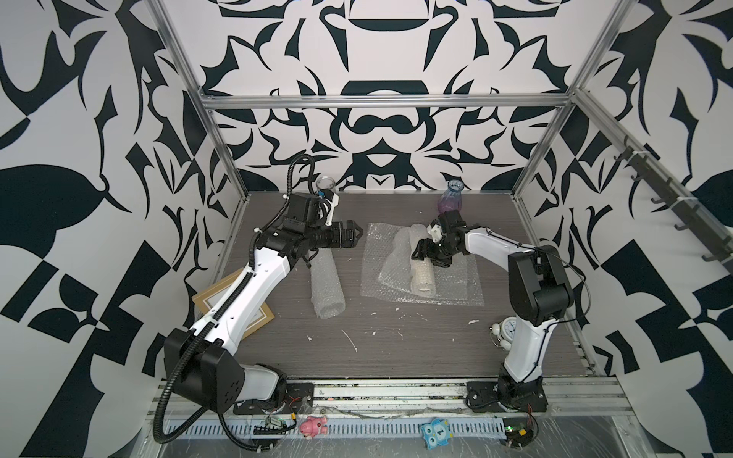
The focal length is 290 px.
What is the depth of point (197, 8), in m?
0.77
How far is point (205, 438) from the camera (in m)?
0.70
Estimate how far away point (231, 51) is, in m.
0.84
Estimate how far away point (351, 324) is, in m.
0.88
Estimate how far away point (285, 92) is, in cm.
93.3
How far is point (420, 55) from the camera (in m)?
0.85
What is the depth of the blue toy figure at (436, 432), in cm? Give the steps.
True size ≈ 6.9 cm
Edges: (423, 436), (450, 428)
Apparent size = √((450 - 423)² + (436 - 428)²) = 28 px
Distance = focal length · true size / apparent size = 290 · 6.9 / 28 = 71.5 cm
